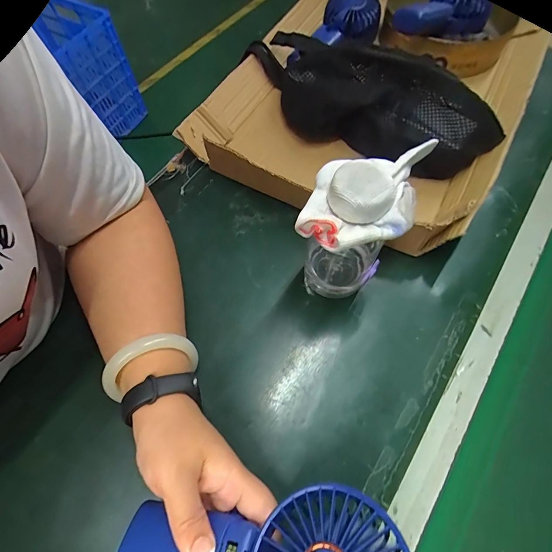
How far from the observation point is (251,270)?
35.7 cm

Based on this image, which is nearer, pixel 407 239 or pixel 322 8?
pixel 407 239

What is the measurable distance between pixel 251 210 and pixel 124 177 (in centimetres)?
15.0

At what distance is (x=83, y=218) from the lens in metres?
0.276

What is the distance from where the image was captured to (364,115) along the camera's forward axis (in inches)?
14.70

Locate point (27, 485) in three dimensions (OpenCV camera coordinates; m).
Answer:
(-0.209, 0.176, 0.276)

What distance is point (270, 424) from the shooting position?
11.77 inches

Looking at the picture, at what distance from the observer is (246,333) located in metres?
0.336

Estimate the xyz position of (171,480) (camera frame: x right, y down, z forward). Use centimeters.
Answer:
(-6.5, 12.7, 20.4)

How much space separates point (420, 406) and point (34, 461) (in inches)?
13.48

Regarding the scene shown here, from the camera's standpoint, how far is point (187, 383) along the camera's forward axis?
0.257 metres

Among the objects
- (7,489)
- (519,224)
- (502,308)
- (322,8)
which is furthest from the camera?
(322,8)

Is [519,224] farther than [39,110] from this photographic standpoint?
Yes

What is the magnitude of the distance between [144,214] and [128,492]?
0.245 m

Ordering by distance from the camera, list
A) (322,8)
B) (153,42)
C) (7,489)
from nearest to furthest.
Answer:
(7,489)
(322,8)
(153,42)

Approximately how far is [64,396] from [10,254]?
0.159 meters

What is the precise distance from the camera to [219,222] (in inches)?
15.35

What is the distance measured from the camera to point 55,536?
26.3 centimetres

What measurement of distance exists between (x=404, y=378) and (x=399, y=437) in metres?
0.052

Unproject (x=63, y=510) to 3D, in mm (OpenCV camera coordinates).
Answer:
(-175, 193, 269)

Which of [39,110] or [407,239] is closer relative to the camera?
[39,110]

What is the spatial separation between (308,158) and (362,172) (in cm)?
22.7

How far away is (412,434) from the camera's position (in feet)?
0.945
